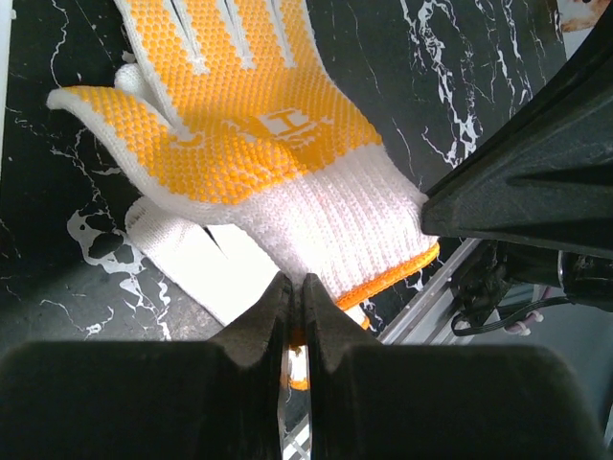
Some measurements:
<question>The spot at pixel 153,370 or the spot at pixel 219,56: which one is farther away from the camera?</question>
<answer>spot at pixel 219,56</answer>
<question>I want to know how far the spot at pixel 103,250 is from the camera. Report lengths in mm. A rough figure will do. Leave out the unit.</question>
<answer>192</answer>
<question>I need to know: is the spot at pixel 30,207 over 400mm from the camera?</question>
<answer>No.</answer>
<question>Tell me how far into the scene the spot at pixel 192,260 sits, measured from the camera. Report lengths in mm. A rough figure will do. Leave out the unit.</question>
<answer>210</answer>
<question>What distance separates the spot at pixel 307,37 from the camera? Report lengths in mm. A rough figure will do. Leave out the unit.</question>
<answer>226</answer>
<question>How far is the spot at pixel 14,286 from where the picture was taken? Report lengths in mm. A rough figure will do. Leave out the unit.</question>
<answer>172</answer>
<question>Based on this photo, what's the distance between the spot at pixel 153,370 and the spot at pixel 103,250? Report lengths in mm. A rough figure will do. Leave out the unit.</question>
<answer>182</answer>
